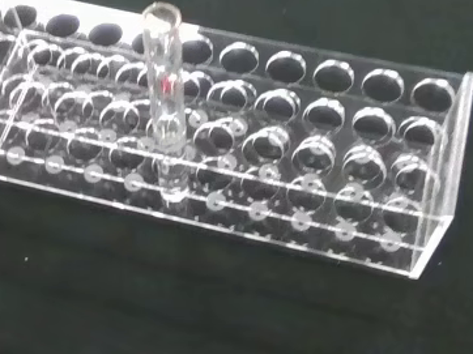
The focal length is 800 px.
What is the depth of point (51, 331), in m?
0.411
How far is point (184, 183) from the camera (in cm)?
42.6
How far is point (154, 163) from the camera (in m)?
0.427
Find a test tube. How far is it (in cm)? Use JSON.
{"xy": [161, 18], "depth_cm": 31.9}
